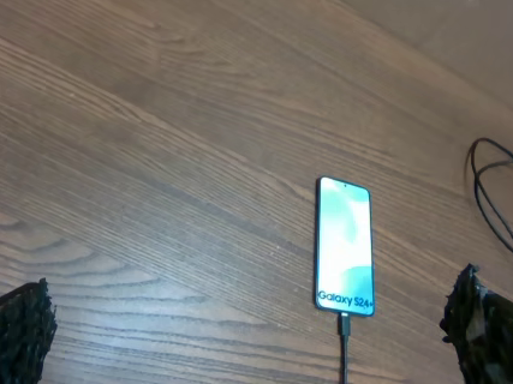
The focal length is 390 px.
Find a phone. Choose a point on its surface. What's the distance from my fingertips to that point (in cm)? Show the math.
Where the fingertips would meet: at (235, 306), depth ≈ 9.5 cm
Phone: at (343, 216), depth ≈ 46.9 cm
Forward = object depth - fingertip depth = 46.9 - 9.5 = 37.4 cm
Right of the fingertips ≈ 12.6 cm
Down from the fingertips ≈ 2.4 cm
Total distance = sqrt(forward^2 + right^2 + down^2) = sqrt(37.4^2 + 12.6^2 + 2.4^2) = 39.5 cm
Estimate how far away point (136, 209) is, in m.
0.385
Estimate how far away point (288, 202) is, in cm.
45.7
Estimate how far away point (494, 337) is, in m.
0.077
